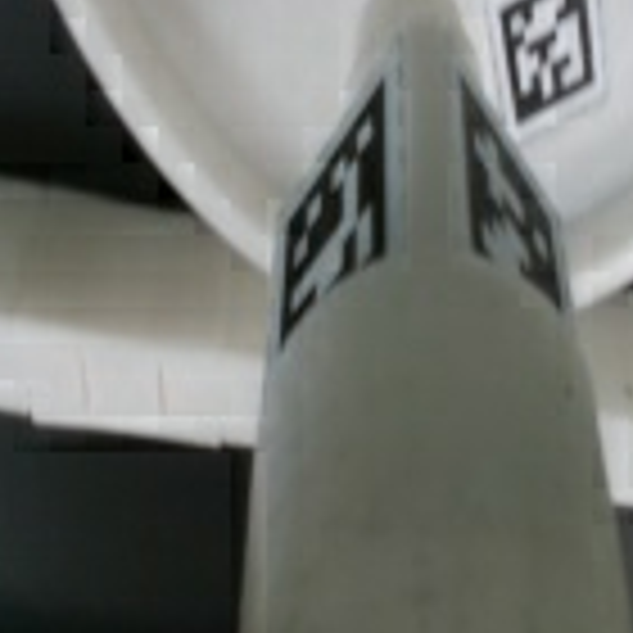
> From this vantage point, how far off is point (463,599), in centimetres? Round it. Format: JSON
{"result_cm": 7}
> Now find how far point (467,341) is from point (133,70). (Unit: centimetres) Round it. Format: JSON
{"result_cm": 12}
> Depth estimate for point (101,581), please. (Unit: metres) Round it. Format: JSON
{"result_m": 0.29}
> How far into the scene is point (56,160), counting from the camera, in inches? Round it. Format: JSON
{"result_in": 8}
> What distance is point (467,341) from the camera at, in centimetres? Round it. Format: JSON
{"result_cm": 8}
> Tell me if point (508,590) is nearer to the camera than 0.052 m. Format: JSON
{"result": false}
